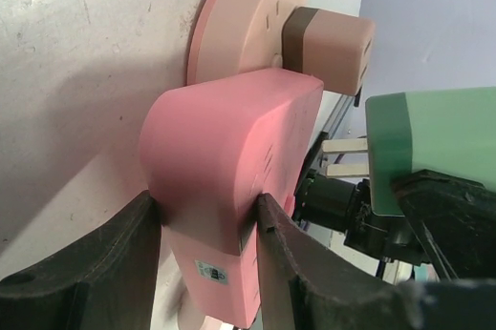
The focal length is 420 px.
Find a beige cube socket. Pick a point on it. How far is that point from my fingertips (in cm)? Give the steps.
Where the fingertips would meet: at (207, 200), depth: about 14.9 cm
Beige cube socket: at (326, 35), depth: about 21.8 cm
Ahead = object depth - fingertip depth = 21.8 - 14.9 = 6.9 cm
Right of the fingertips: about 6.1 cm
Down from the fingertips: about -7.9 cm
Distance = sqrt(ahead^2 + right^2 + down^2) = sqrt(6.9^2 + 6.1^2 + (-7.9)^2) = 12.1 cm
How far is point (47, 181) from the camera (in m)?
0.145
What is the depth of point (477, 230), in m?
0.128
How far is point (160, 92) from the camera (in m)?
0.193
